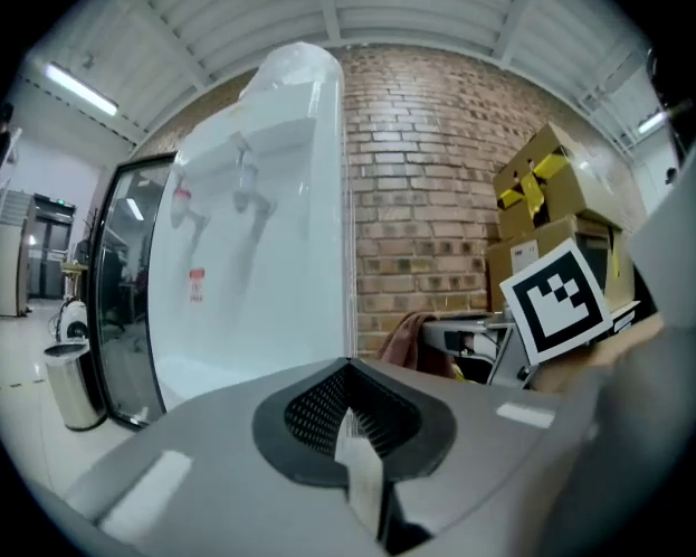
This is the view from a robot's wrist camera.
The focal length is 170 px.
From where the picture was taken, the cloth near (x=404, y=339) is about 18.3 cm away.
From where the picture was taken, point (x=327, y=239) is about 13.8 cm away.
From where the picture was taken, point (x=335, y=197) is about 13.9 cm away.
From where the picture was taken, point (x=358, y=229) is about 56.2 cm away.
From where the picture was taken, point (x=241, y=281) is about 17.3 cm away.
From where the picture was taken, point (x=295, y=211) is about 17.1 cm away.
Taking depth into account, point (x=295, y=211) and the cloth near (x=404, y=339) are 18.8 cm apart.
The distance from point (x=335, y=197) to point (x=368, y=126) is 73.9 cm.
